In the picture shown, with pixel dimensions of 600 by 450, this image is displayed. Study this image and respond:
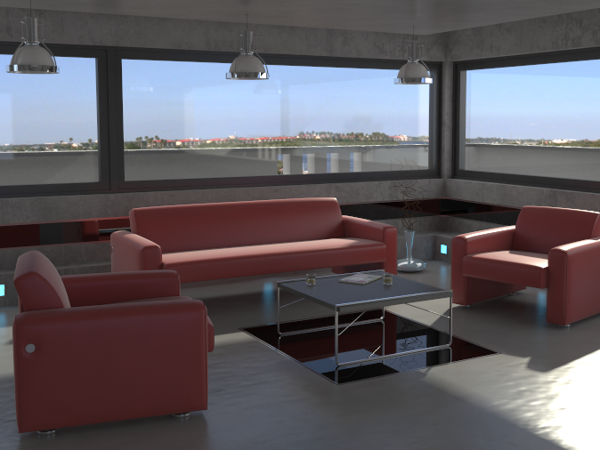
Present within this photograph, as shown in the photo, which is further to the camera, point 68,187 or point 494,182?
point 494,182

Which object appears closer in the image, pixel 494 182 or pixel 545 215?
pixel 545 215

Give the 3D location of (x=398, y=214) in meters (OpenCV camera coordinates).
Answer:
(1.23, -0.13, 9.80)

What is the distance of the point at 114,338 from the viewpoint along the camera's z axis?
4.41 metres

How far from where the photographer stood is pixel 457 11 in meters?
6.61

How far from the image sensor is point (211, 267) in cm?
688

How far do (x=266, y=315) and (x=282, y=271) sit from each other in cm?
44

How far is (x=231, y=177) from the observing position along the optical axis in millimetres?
8803

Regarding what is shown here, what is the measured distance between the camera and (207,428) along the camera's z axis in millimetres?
4476

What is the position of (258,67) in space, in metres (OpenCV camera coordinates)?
(-0.36, -1.38, 6.86)

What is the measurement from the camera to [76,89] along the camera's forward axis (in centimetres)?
798

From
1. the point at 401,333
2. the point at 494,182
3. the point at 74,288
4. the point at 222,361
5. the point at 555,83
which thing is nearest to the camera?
the point at 74,288

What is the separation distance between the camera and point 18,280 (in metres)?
4.41

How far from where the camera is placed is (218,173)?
879 centimetres

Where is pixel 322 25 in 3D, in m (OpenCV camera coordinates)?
(0.22, -1.96, 7.66)

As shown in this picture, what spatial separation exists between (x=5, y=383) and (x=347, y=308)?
230 centimetres

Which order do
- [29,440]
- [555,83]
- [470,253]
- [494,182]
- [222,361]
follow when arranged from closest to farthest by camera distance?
[29,440] < [222,361] < [470,253] < [555,83] < [494,182]

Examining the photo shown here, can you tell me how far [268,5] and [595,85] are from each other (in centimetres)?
373

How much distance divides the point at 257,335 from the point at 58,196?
112 inches

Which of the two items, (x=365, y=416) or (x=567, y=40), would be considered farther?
(x=567, y=40)

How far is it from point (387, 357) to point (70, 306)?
2.23 metres

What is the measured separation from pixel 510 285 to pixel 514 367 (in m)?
2.23

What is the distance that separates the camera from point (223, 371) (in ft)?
18.0
